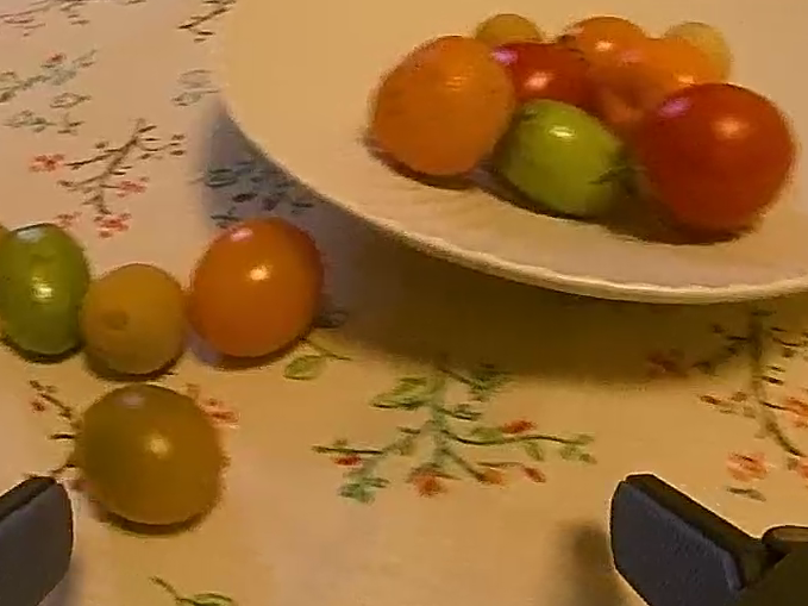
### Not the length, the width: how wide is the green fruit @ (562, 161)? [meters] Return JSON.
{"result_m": 0.032}

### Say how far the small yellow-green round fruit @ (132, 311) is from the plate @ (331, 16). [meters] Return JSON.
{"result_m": 0.126}

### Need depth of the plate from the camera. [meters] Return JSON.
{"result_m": 0.273}

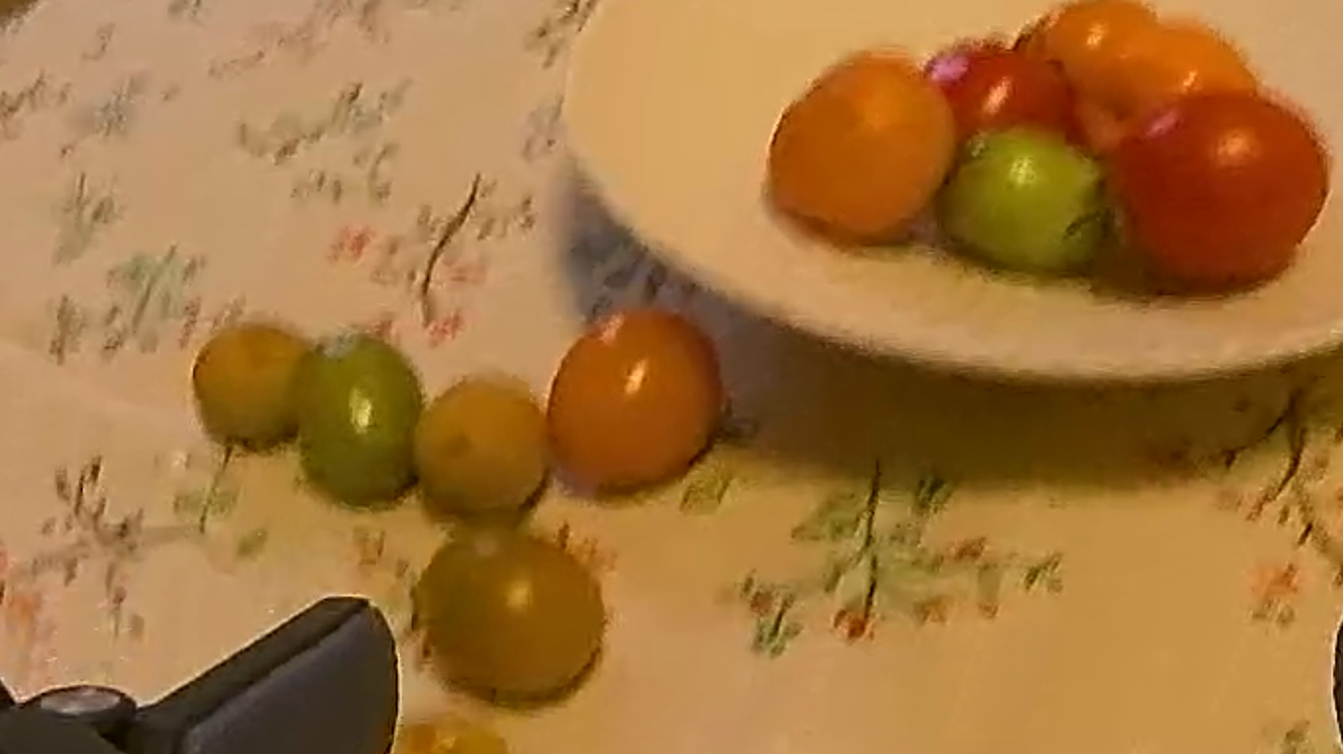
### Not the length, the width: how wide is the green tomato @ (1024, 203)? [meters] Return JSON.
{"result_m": 0.031}

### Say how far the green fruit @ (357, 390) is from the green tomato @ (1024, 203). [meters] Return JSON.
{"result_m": 0.131}

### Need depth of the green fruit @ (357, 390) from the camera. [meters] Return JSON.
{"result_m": 0.265}

